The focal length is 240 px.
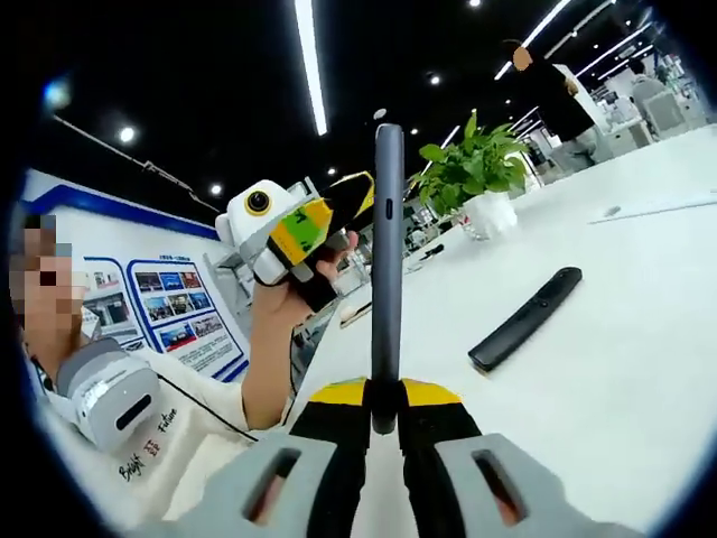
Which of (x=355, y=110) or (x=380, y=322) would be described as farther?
(x=355, y=110)

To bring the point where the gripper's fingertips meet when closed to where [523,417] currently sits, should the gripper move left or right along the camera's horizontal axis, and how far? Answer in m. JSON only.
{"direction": "right", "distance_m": 0.094}

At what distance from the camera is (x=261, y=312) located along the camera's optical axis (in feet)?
0.769

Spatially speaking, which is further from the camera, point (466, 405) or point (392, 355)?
point (466, 405)

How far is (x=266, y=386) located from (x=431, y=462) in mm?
277

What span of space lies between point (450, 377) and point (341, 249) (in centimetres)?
16.7

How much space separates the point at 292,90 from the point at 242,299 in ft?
8.187

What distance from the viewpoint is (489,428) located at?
0.427 feet

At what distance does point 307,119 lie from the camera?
254.2cm

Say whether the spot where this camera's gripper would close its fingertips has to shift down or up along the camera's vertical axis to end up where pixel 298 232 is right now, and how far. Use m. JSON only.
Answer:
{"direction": "up", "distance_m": 0.079}

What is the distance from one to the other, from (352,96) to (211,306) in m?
3.008

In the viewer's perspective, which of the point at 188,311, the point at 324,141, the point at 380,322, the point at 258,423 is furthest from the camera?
the point at 324,141

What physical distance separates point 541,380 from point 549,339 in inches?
2.51

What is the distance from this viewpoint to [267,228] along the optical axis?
0.188m

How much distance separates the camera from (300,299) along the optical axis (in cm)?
23.6

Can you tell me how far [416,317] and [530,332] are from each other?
0.817ft

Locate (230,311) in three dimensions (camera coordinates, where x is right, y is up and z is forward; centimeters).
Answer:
(-167.1, -41.1, 227.7)

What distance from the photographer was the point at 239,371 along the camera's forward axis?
75.14 inches

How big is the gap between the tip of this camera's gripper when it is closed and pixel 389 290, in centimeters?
5.8

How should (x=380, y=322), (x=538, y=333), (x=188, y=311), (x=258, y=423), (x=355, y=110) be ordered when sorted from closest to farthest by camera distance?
(x=380, y=322), (x=538, y=333), (x=258, y=423), (x=188, y=311), (x=355, y=110)

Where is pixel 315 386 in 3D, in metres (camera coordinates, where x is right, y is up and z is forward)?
(-0.089, -0.159, 0.302)

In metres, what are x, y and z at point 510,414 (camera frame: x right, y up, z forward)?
(0.099, -0.104, 0.133)

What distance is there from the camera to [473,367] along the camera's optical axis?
0.708 feet

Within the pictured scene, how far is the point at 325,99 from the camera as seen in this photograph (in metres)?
2.297

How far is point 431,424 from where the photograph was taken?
69 mm

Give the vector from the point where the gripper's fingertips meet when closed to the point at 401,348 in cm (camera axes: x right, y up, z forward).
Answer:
(2.4, -5.2, 20.5)

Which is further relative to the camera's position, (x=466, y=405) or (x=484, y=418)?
(x=466, y=405)
